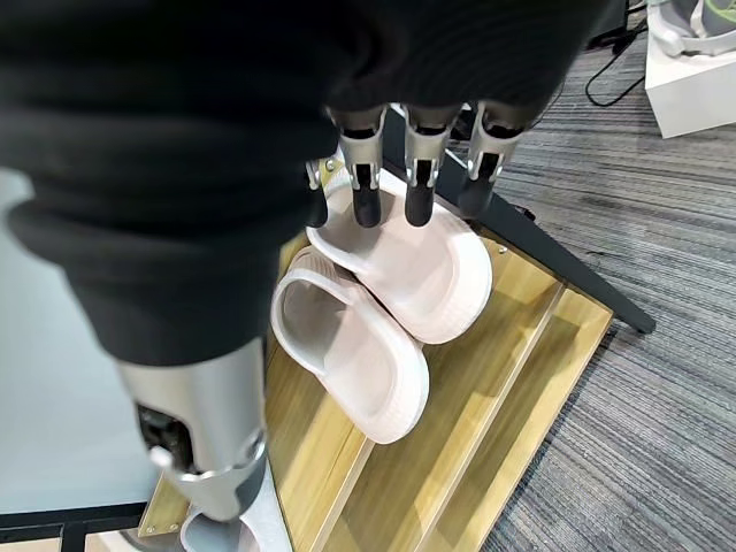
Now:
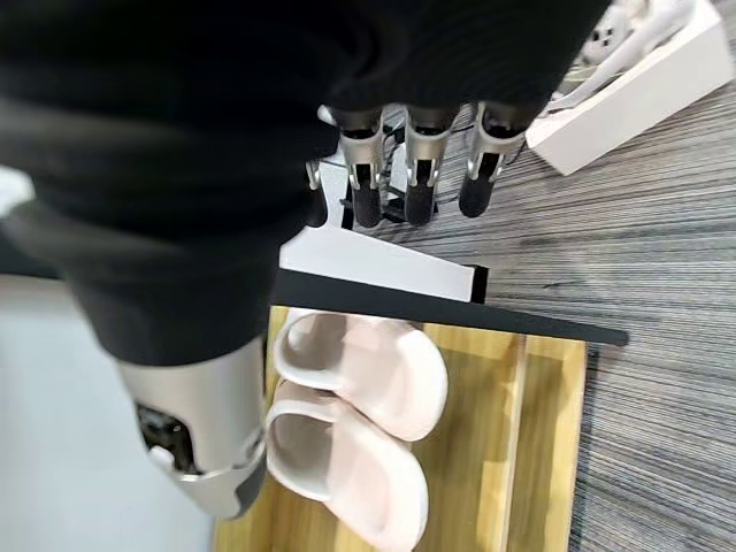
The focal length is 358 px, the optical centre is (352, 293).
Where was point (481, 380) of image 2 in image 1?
[499, 317]
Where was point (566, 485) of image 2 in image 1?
[534, 439]
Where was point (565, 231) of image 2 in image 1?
[634, 200]
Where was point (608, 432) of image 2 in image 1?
[592, 407]
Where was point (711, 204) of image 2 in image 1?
out of view
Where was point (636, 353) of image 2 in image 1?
[654, 344]
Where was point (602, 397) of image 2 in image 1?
[599, 374]
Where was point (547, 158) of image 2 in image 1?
[653, 111]
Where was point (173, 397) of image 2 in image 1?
on the gripper
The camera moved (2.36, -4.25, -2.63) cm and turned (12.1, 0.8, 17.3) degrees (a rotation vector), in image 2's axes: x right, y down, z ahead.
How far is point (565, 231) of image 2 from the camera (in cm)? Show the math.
Same point in image 1: (634, 200)
Lens distortion: small
Corrected for the turn = (634, 200) rotated by (-12.1, -0.8, -17.3) degrees = (585, 204)
Disparity in y = 204 - 231 = -27 px
Pixels from centre = 204 - 293 = -89 px
Depth = (focal length · move down - pixels from centre · move ahead) / disparity = (358 · (-4.25) - (-89) · (-2.63)) / (-27) = (-1521.5 - 234.07) / (-27) = -1755.57 / (-27) = 65.0 cm
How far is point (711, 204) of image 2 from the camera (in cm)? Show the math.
Same point in image 1: out of view, so can't triangulate
Estimated depth ≈ 49.4 cm
